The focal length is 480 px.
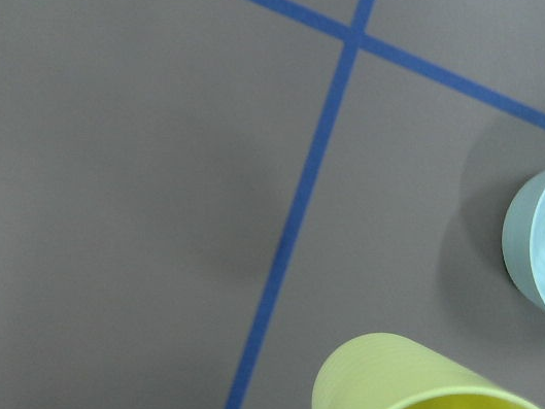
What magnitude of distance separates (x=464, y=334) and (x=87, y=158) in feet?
0.863

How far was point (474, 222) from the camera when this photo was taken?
1.034 feet

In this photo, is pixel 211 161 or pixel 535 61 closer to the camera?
pixel 211 161

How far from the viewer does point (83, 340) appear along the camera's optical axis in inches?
11.03

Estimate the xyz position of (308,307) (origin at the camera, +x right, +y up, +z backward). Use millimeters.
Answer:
(23, -65, -300)

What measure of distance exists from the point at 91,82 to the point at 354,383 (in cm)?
21.8

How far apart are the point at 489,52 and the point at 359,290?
0.179 metres

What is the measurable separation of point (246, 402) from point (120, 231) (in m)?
0.130

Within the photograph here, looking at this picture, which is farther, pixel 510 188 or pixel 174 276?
pixel 510 188

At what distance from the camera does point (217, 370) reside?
29.1cm

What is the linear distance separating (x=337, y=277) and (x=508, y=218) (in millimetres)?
119

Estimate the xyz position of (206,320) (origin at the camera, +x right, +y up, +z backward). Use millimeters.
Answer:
(-40, -71, -291)

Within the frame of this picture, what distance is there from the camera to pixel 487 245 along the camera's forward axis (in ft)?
1.039

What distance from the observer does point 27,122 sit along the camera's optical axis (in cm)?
27.5

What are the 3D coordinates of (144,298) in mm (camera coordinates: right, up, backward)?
(-76, -56, -285)

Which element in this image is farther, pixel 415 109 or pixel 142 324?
pixel 415 109

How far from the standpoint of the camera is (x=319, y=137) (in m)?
0.300

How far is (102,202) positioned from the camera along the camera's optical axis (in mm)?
281

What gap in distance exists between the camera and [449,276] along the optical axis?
31.3 cm

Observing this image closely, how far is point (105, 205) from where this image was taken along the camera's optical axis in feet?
0.923

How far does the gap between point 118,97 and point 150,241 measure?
0.086 metres
